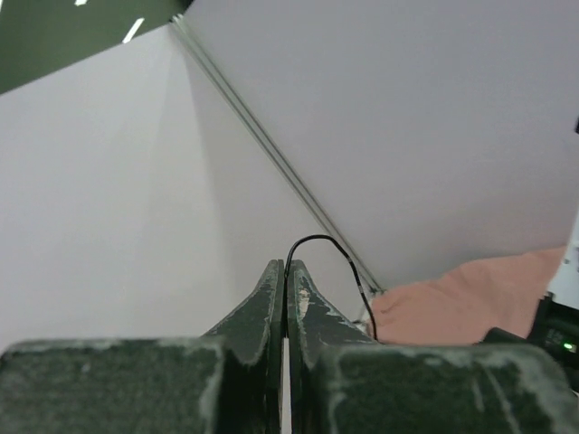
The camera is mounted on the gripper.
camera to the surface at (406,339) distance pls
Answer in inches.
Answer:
I'd say 35.1 inches.
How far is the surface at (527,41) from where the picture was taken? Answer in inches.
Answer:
26.5 inches, roughly.
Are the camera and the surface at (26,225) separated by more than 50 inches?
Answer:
nope
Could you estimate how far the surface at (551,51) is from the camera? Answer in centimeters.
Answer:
Maybe 66.7 centimeters.
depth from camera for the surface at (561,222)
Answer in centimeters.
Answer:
I'd say 84.0 centimeters.
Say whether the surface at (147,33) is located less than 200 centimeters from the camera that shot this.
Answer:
yep
